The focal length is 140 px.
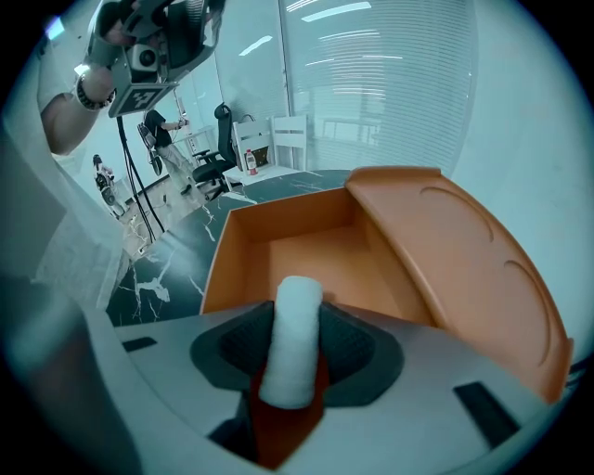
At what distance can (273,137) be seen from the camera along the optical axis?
1115 mm

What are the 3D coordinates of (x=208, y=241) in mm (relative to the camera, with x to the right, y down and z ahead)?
(-128, 10, 182)

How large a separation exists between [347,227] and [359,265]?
0.051m

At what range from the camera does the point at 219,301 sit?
0.281 feet

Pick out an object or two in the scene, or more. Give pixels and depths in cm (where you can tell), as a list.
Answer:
- orange box (305, 256): 14.4 cm
- lid (464, 270)
- white roll (298, 312): 9.0 cm
- black marbled table (176, 270): 14.8 cm

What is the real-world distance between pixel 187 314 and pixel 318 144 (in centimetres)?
113.8

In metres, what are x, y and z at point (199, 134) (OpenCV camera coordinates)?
(-1.892, -1.946, 2.006)

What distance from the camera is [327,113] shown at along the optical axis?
28.68 inches

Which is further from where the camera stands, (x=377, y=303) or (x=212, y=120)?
(x=212, y=120)

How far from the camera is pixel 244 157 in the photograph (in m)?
1.011

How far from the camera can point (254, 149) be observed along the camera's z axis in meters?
1.070

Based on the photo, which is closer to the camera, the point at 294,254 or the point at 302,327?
the point at 302,327

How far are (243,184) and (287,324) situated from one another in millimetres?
1195

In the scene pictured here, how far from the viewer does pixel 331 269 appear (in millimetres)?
130

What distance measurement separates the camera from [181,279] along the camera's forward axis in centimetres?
13.8

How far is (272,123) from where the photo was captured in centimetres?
101.0

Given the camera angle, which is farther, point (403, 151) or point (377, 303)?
point (403, 151)

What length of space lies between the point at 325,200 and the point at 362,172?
0.150 ft
